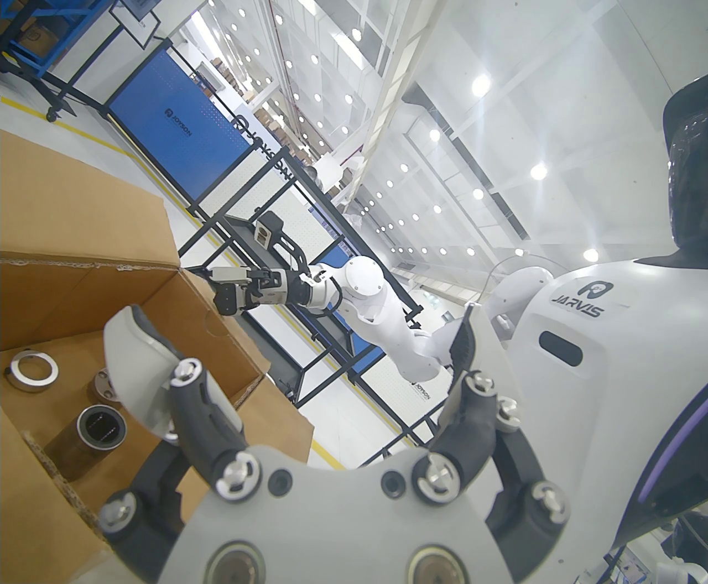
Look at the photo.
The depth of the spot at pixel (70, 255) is 24.5 cm.
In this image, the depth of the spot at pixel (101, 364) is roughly 36.9 cm.
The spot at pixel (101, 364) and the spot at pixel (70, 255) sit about 20.3 cm from each other.
